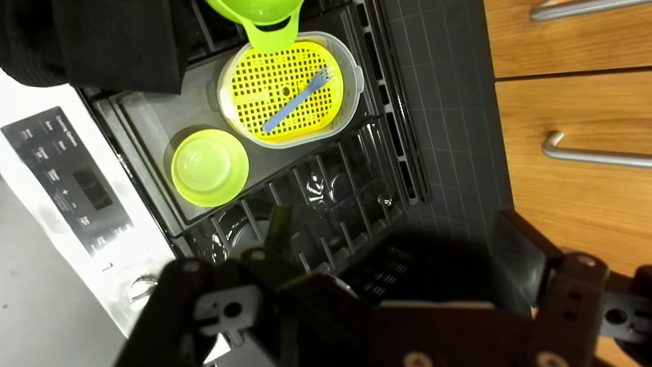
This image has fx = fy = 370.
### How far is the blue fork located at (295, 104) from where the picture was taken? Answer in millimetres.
657

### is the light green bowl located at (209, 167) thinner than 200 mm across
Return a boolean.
True

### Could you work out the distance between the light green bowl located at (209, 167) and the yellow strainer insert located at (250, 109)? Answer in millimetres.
116

